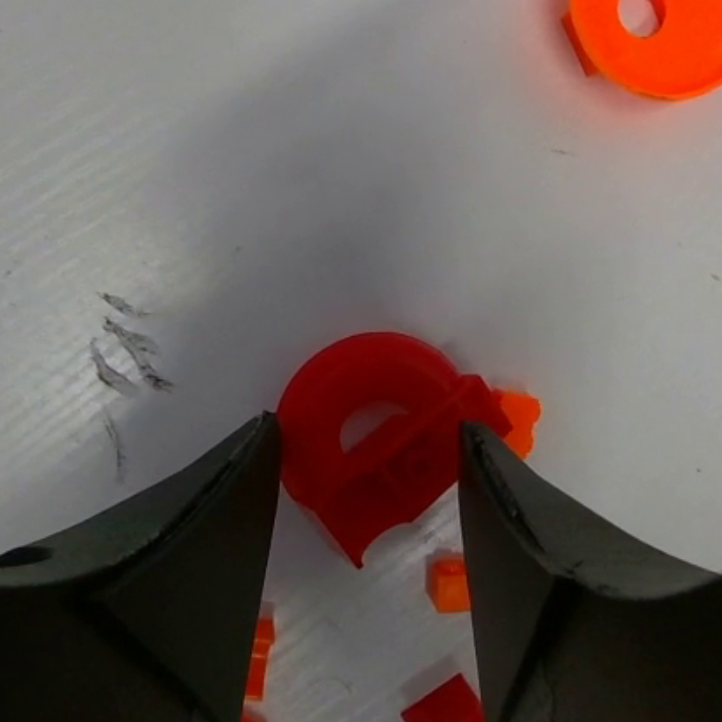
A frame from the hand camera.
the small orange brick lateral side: Right.
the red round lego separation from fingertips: 0.8 centimeters.
